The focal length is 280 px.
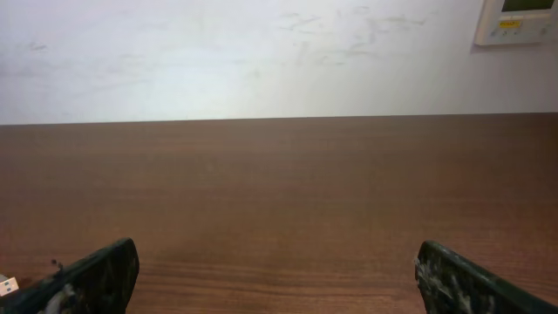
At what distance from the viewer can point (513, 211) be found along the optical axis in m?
0.345

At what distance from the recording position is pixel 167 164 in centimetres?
48.3

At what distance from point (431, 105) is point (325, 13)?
29.2 centimetres

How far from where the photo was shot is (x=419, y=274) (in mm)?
93

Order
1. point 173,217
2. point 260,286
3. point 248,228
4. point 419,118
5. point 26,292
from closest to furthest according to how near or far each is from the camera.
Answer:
point 26,292, point 260,286, point 248,228, point 173,217, point 419,118

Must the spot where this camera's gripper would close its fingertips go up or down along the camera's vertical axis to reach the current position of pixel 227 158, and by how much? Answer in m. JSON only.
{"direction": "up", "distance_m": 0.030}

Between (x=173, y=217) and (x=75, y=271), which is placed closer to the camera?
(x=75, y=271)

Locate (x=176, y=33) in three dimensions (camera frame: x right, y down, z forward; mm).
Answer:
(-197, -239, 552)

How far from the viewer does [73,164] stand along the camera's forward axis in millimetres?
499

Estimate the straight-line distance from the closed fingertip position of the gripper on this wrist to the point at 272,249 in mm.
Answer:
229

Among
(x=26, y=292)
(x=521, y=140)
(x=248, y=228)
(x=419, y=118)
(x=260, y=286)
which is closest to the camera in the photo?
(x=26, y=292)

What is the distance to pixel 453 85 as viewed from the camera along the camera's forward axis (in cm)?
57.2

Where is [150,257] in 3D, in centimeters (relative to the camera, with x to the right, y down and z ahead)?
(-14.0, 11.3, 31.1)

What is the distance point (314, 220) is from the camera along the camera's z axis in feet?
1.148

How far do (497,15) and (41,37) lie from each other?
872 millimetres

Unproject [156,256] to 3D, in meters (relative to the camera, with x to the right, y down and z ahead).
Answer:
(-0.133, 0.112, 0.312)

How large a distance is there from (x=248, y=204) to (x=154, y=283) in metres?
0.144

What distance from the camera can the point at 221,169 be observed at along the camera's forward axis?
0.461 metres

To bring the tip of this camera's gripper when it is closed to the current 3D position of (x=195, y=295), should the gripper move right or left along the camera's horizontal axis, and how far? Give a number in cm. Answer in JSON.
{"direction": "left", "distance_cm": 7.7}

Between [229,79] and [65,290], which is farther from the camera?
[229,79]

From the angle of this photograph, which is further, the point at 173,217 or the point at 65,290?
the point at 173,217

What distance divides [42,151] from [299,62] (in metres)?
0.536

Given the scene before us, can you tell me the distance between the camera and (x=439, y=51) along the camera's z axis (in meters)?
0.541

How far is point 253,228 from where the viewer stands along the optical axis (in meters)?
0.343

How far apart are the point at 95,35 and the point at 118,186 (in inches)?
13.32

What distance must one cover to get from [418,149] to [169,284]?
430 mm

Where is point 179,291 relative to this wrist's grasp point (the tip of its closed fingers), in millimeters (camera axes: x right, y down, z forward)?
(-95, 97, 178)
